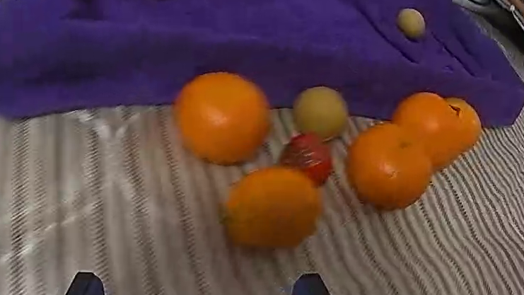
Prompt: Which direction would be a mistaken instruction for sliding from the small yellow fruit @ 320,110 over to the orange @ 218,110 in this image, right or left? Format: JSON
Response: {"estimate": "right"}

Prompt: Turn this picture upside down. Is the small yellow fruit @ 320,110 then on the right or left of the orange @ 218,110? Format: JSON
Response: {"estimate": "left"}

